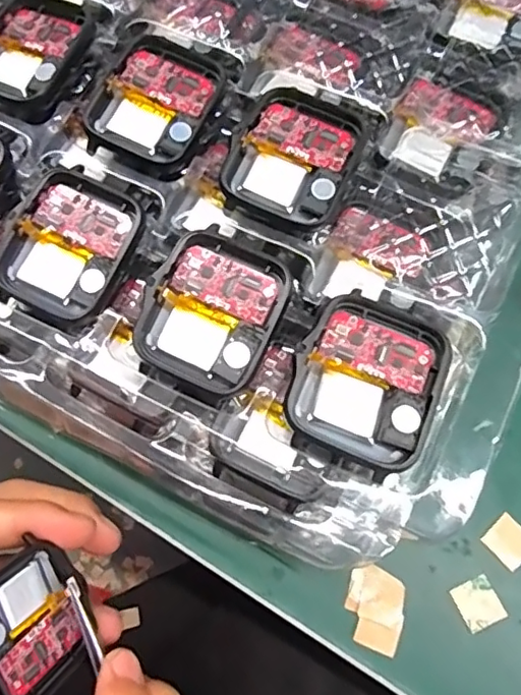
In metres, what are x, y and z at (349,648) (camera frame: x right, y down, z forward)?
(0.031, 0.109, 0.219)

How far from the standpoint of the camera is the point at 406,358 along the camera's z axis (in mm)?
164

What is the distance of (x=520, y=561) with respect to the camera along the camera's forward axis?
9.08 inches

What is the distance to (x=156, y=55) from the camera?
0.613ft

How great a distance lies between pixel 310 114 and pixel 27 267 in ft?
0.34

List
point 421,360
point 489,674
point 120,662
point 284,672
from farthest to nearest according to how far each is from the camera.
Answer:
point 284,672 > point 489,674 > point 120,662 > point 421,360

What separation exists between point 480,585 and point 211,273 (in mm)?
158

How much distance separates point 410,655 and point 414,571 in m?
0.03

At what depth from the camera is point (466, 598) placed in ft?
0.74

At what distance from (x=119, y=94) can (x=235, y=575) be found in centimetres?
18.2

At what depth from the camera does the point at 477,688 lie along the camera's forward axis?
0.713 feet

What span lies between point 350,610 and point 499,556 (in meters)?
0.06

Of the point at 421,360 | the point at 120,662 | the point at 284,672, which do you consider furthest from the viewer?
the point at 284,672

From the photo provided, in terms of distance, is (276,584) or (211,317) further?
(276,584)

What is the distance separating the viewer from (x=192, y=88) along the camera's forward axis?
0.610 ft

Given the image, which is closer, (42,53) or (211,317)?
(211,317)

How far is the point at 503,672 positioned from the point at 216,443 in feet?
0.46

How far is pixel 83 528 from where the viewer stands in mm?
196

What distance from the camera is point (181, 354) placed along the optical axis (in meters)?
0.17

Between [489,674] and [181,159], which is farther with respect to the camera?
[489,674]

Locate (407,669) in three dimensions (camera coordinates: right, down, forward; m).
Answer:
(0.051, 0.114, 0.218)

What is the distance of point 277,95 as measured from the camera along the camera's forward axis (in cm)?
18.3

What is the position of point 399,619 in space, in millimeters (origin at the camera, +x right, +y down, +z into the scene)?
(50, 99, 223)
